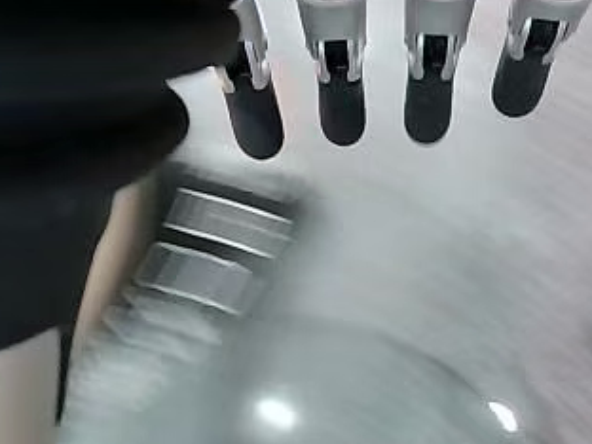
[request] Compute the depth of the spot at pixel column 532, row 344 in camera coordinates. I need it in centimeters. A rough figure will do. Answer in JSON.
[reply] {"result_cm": 58}
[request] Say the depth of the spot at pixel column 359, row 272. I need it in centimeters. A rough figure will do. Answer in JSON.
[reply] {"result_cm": 66}
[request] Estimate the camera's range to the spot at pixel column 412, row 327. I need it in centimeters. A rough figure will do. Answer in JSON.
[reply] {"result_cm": 62}
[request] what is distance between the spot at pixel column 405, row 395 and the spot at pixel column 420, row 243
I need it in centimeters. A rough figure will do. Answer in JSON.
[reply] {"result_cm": 16}
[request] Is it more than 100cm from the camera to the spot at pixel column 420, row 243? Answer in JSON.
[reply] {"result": false}
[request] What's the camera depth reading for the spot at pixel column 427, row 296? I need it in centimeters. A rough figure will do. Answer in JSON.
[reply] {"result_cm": 63}
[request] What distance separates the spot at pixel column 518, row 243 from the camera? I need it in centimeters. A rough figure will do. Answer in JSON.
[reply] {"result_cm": 61}
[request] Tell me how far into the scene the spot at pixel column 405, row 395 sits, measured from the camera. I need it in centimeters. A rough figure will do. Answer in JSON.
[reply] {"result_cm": 61}
